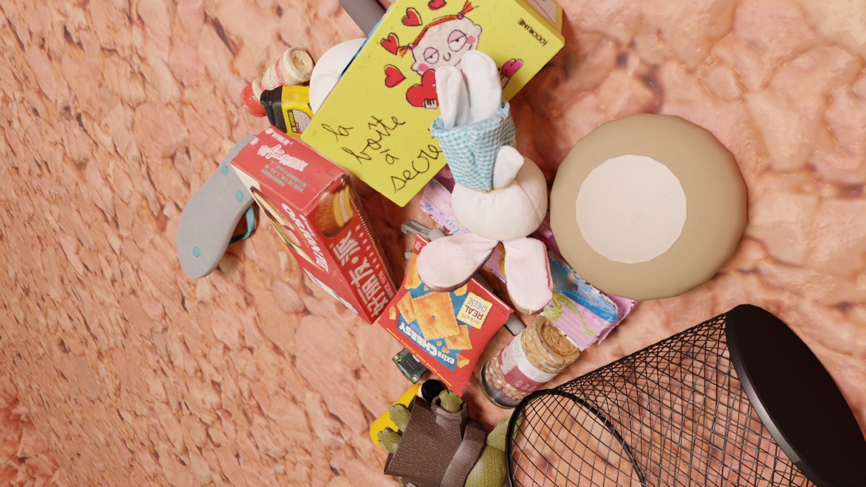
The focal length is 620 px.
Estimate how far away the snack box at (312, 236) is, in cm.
66.7
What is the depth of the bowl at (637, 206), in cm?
48.5
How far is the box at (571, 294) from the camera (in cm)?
59.2
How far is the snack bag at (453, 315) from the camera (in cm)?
67.0
